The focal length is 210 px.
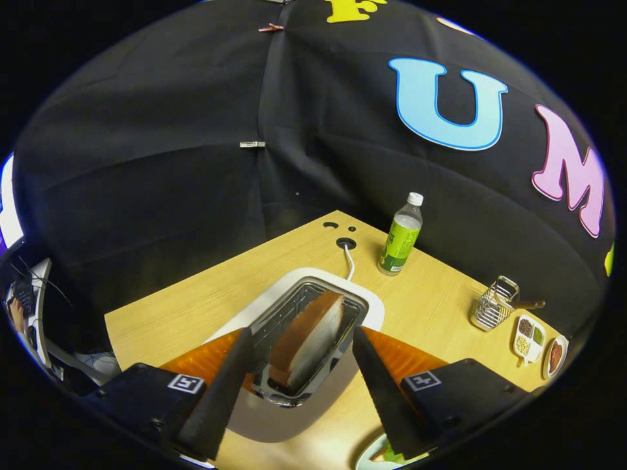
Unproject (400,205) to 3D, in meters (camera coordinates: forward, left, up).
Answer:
(0.610, -0.265, 0.103)

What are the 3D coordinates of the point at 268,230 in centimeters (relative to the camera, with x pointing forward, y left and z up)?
(97.4, 20.6, 2.7)

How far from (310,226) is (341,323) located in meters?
0.500

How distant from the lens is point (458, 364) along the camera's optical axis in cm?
6.3

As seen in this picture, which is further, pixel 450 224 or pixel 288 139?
pixel 288 139

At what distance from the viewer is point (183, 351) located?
0.248 meters

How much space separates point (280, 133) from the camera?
0.739 m

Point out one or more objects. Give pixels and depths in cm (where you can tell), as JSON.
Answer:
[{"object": "light wood-grain table", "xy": [189, 306], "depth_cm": 33.9}, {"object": "white toaster", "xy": [374, 309], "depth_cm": 19.0}, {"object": "wire basket", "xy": [494, 305]}, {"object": "clear bottle", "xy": [401, 235]}, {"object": "round cable port", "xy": [345, 241]}]

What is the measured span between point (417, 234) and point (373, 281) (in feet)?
0.494

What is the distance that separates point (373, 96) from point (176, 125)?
2.020ft

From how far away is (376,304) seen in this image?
7.72 inches

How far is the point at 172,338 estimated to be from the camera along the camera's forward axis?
10.42 inches

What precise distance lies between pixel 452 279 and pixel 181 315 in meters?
0.627

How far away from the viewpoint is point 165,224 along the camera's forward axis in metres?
0.614

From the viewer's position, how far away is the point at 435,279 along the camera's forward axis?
461mm

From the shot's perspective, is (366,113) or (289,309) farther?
(366,113)

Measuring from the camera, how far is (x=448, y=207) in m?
0.503

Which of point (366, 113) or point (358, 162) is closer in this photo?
point (366, 113)
